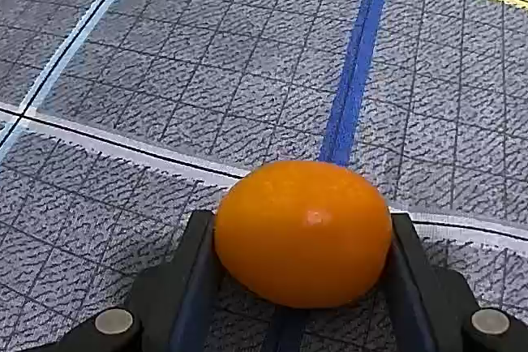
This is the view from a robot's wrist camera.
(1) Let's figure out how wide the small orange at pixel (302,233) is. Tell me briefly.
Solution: The small orange at pixel (302,233): about 0.037 m.
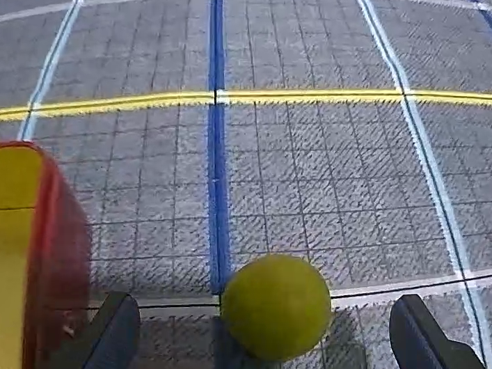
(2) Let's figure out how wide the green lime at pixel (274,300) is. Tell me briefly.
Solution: The green lime at pixel (274,300): about 0.035 m.
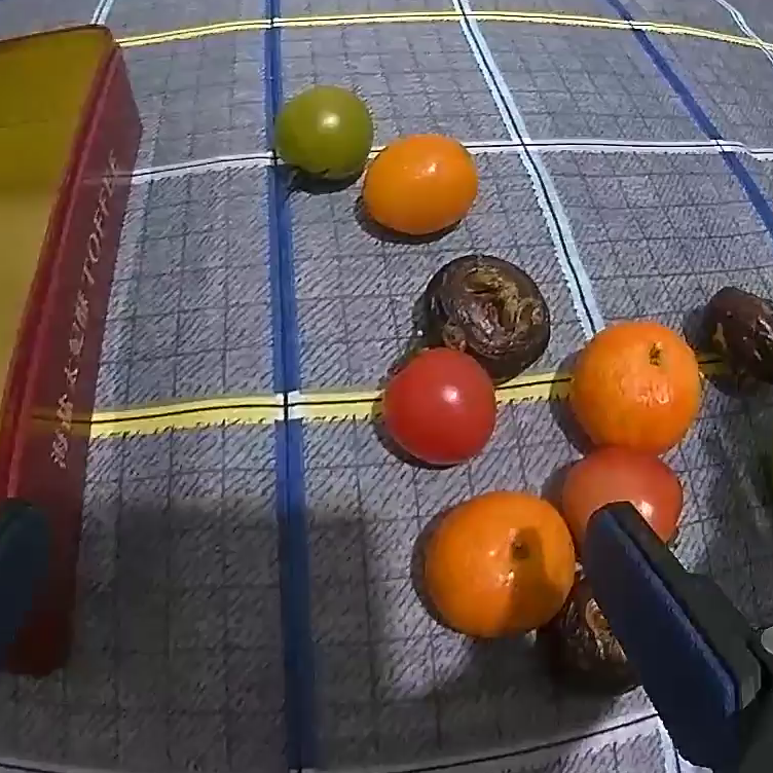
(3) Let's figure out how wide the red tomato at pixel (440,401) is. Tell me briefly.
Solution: The red tomato at pixel (440,401): about 0.030 m.
